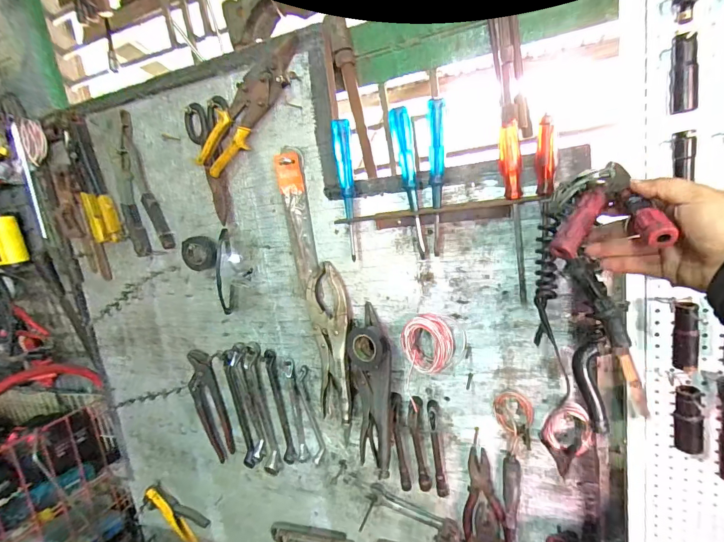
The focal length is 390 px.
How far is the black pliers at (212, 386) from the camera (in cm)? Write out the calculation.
Opposite edges: (192, 349), (224, 460)
Physical size across the line of sight: about 23.2 cm
Size in the image = sqrt((224 - 192)^2 + (460 - 349)^2) = 116 px
Depth = focal length * physical size / size in the image = 390 * 23.2 / 116 = 78.0 cm
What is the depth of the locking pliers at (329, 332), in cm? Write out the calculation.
Opposite edges: (324, 261), (346, 423)
Physical size across the line of sight: about 26.4 cm
Size in the image = sqrt((346 - 324)^2 + (423 - 261)^2) = 163 px
Depth = focal length * physical size / size in the image = 390 * 26.4 / 163 = 63.2 cm
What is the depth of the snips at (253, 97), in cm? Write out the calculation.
Opposite edges: (296, 33), (208, 176)
Physical size across the line of sight: about 25.1 cm
Size in the image = sqrt((296 - 208)^2 + (176 - 33)^2) = 168 px
Depth = focal length * physical size / size in the image = 390 * 25.1 / 168 = 58.3 cm
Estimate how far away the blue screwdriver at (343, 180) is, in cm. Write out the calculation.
Opposite edges: (341, 119), (352, 260)
Physical size across the line of sight: about 20.3 cm
Size in the image = sqrt((352 - 341)^2 + (260 - 119)^2) = 141 px
Depth = focal length * physical size / size in the image = 390 * 20.3 / 141 = 56.1 cm
